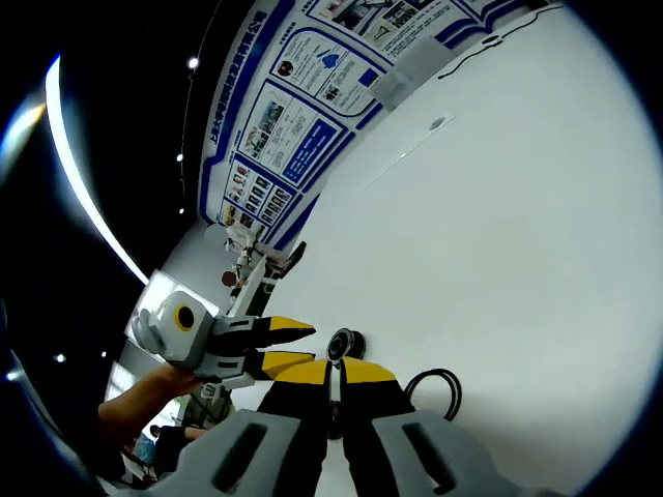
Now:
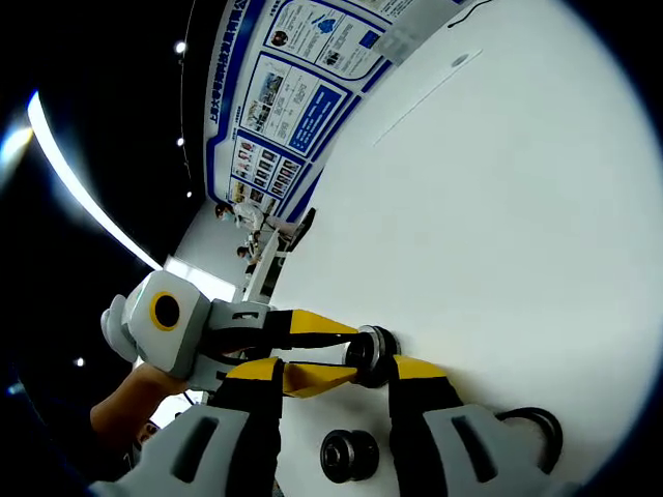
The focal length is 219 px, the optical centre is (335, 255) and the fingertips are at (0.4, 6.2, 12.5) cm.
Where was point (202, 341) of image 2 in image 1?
[208, 341]
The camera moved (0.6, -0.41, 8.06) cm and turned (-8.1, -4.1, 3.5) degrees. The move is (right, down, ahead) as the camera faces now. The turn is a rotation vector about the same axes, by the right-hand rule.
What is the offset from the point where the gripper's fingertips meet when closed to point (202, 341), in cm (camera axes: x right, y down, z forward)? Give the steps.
Match in image 1: (208, 341)
Lens distortion: too large to triangulate
Depth ≈ 13.6 cm
Right of the camera ≈ -10.2 cm
Down from the camera ≈ 6.5 cm
From the fingertips = (right, down, depth) − fingertips = (-10.2, 6.5, 13.6) − (0.4, 6.2, 12.5) = (-10.6, 0.3, 1.1) cm
Would the fingertips close on that exact spot? no
